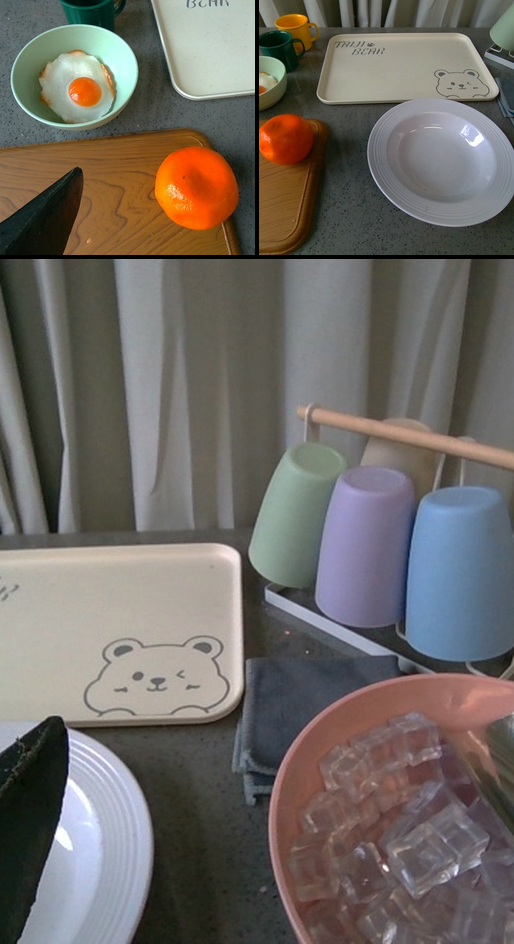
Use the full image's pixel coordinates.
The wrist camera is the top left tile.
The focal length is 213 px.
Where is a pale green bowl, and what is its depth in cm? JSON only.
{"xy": [120, 58], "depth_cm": 25.5}
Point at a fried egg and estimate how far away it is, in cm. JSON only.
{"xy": [79, 88], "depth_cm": 24.2}
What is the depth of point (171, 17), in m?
0.344
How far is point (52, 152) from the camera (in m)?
0.231
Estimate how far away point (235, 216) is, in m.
0.233
